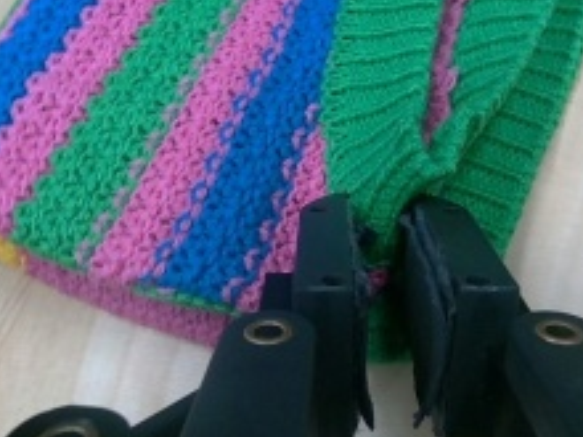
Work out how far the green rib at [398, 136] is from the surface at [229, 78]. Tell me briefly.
Around 39 millimetres, point to point.
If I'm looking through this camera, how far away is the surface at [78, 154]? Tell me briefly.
I'd estimate 116 millimetres.
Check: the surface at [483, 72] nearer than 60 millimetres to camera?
Nope
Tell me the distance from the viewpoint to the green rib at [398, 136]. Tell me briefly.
102 millimetres.
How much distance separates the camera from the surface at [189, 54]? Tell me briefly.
It's roughly 125 millimetres from the lens.
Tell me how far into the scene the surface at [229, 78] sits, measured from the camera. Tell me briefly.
Maybe 120 millimetres.
